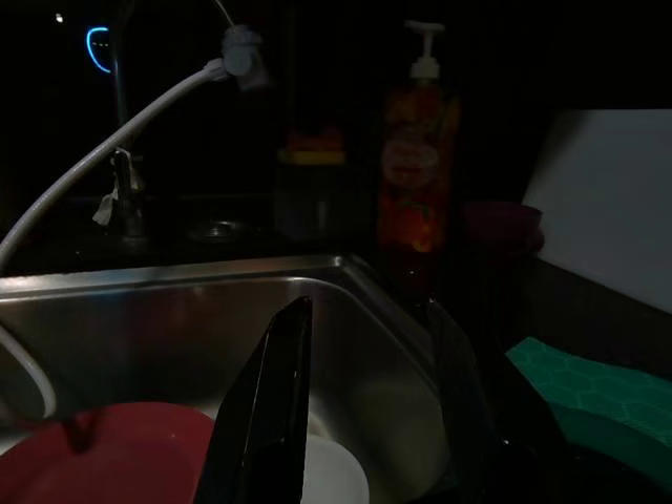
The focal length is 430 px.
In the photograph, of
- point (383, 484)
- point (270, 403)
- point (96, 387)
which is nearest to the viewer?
point (270, 403)

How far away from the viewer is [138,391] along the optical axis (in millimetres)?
472

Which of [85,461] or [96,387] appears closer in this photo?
[85,461]

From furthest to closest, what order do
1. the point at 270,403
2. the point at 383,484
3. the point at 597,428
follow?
1. the point at 383,484
2. the point at 597,428
3. the point at 270,403

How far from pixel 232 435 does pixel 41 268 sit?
1.579ft

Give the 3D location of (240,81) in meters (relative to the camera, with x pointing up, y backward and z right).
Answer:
(0.158, -0.398, -0.088)

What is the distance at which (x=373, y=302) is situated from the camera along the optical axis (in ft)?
1.461

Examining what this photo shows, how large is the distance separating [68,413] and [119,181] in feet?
0.841

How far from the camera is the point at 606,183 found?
0.463 meters

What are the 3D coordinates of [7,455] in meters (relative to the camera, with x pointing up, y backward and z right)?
(-0.183, -0.367, -0.285)

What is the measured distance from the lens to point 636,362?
31.1 centimetres

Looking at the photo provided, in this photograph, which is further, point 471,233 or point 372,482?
point 471,233

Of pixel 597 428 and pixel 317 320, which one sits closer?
pixel 597 428

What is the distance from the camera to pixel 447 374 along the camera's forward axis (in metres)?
0.089

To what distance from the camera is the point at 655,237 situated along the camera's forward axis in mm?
413

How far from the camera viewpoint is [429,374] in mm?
332

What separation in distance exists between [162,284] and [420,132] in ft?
1.113

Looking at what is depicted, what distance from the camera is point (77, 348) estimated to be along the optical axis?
0.448 meters

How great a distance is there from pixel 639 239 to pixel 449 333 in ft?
1.445

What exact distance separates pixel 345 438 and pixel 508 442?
1.379 ft

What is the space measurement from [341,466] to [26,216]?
0.363m

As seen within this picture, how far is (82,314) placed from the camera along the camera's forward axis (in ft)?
1.471

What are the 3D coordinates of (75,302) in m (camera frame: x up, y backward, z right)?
(-0.060, -0.445, -0.276)
